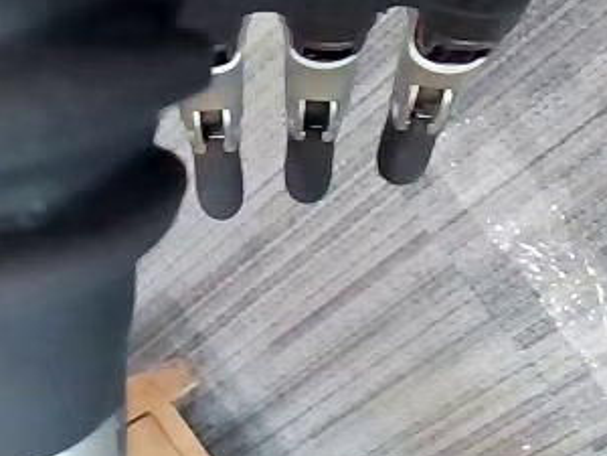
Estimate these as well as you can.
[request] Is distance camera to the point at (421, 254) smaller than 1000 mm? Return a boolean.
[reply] true
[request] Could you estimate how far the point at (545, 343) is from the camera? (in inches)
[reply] approximately 21.8 in
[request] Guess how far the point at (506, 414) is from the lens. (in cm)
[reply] approximately 56.1 cm
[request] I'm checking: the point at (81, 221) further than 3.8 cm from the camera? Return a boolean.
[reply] true
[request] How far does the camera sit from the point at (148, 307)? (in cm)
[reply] approximately 65.7 cm
